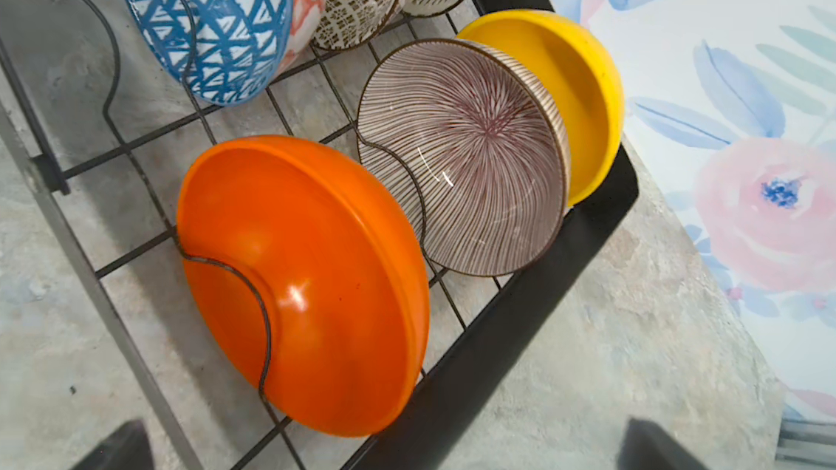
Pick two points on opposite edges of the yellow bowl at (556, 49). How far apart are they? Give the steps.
Physical span ~ 9.3 cm
Opposite edges: (511, 10), (612, 163)
Apparent span = sqrt((612 - 511)**2 + (163 - 10)**2) = 183 px
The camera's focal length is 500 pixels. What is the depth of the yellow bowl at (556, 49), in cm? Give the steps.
Depth = focal length * physical span / apparent span = 500 * 9.3 / 183 = 25.4 cm
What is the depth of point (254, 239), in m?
0.20
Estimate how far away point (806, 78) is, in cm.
35.3
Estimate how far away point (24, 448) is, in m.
0.18
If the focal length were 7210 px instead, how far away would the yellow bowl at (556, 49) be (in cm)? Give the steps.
Depth = focal length * physical span / apparent span = 7210 * 9.3 / 183 = 366.4 cm
